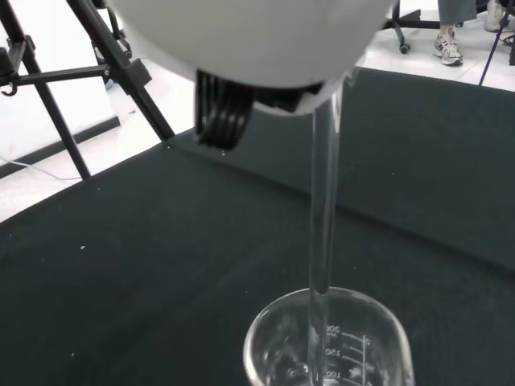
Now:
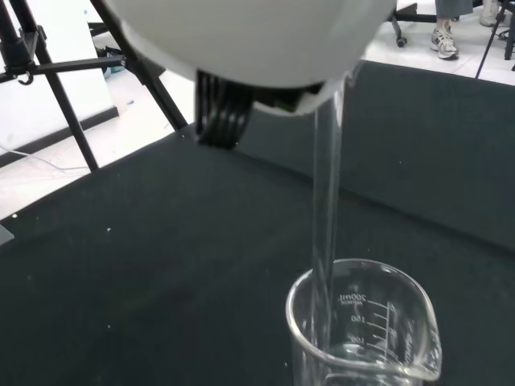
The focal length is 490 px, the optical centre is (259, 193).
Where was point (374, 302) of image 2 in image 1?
[349, 335]
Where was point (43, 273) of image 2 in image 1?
[10, 294]
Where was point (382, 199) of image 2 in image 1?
[372, 213]
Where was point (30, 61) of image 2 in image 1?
[14, 72]
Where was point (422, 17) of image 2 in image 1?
[426, 23]
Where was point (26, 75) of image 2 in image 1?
[10, 85]
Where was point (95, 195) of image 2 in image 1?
[72, 210]
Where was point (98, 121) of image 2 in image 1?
[99, 130]
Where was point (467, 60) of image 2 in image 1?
[472, 66]
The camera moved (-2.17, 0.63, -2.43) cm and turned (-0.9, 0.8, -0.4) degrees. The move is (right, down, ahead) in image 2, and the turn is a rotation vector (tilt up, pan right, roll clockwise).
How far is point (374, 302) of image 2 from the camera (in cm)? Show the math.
Match in image 1: (349, 335)
Lens distortion: small
With the camera's turn undone = (349, 335) rotated by (0.9, -0.8, 0.4) degrees = (341, 327)
Parallax in x = 341 - 374 = -33 px
Pixels from centre = 341 - 259 = 82 px
Depth = (focal length × move right - pixels from centre × move ahead) / parallax = (490 × (-2.17) - 82 × (-2.43)) / (-33) = (-1063.3 - (-199.26)) / (-33) = -864.04 / (-33) = 26.2 cm
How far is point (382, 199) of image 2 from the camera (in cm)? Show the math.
Match in image 1: (372, 213)
Lens distortion: small
With the camera's turn undone = (372, 213) rotated by (0.9, -0.8, 0.4) degrees = (365, 206)
Parallax in x = 365 - 382 = -17 px
Pixels from centre = 365 - 259 = 106 px
Depth = (focal length × move right - pixels from centre × move ahead) / parallax = (490 × (-2.17) - 106 × (-2.43)) / (-17) = (-1063.3 - (-257.58)) / (-17) = -805.72 / (-17) = 47.4 cm
